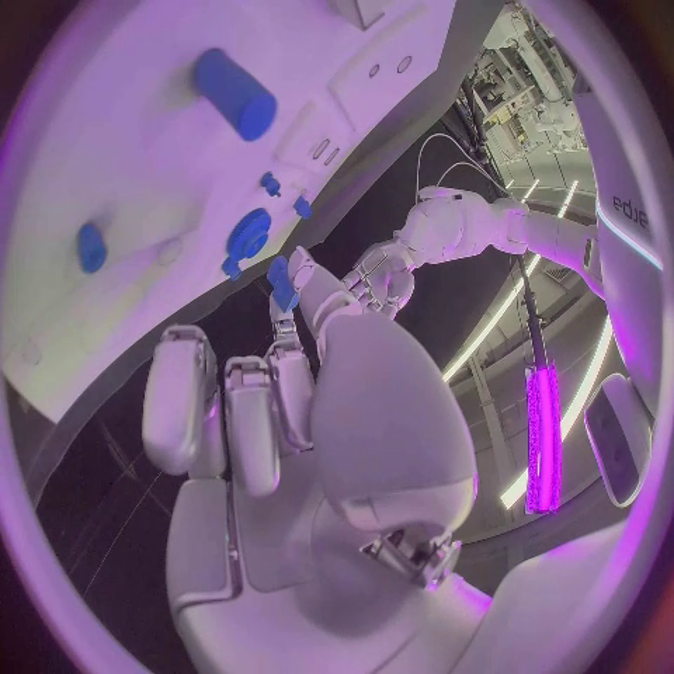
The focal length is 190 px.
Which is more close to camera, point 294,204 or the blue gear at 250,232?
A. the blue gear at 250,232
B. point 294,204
A
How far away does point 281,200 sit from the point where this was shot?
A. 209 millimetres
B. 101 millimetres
A
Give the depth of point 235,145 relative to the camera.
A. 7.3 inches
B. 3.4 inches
B
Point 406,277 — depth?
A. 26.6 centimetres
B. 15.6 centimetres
A
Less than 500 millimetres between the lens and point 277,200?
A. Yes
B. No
A
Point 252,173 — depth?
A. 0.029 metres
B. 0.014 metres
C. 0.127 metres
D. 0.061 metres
C
